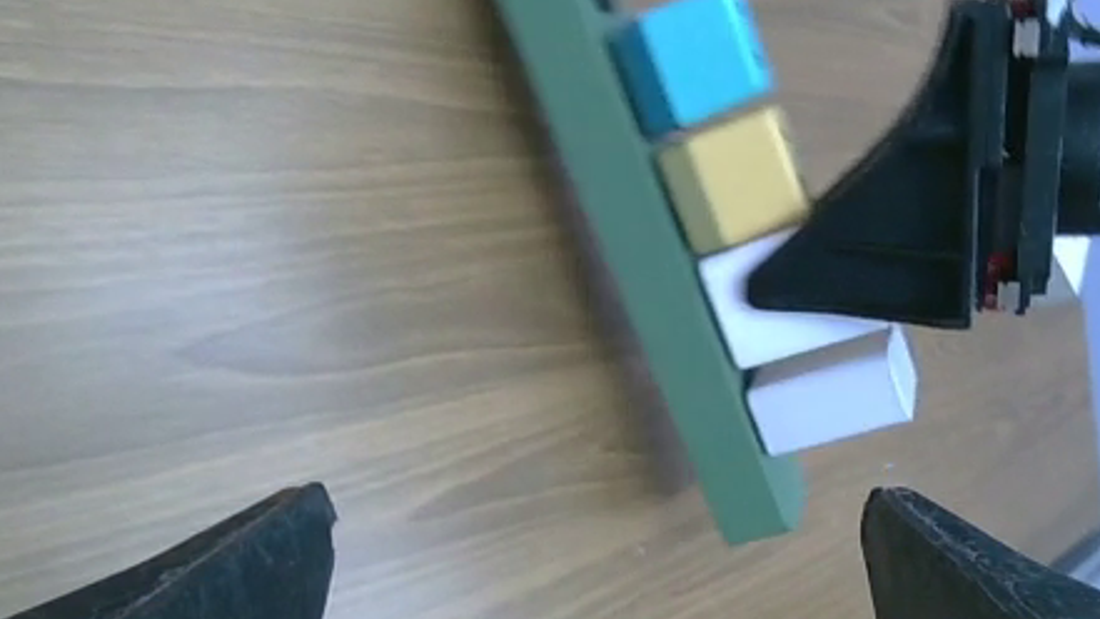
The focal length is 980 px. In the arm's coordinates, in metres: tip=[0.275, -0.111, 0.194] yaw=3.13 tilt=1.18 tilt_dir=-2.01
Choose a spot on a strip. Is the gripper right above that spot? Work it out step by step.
Strip: pixel (629, 233)
Where the gripper would land: (162, 507)
Offset right in the image ≈ 0.139 m
Offset up in the image ≈ 0.097 m
Image right, in the arm's axes = (cos(yaw), sin(yaw)) = (cos(3.13), sin(3.13)) = (-1.000, 0.012)
Image up, in the arm's axes = (-sin(yaw), cos(yaw)) = (-0.012, -1.000)
Move = offset right * image right + offset up * image up = 0.139 * (-1.000, 0.012) + 0.097 * (-0.012, -1.000) = (-0.140, -0.095) m
Goal = tip + move = (0.275, -0.111) + (-0.140, -0.095) = (0.135, -0.206) m
Length of the move = sqrt((-0.140)^2 + (-0.095)^2) = 0.169 m
Lined up (within 0.02 m)? 0.169 >= 0.02, so no
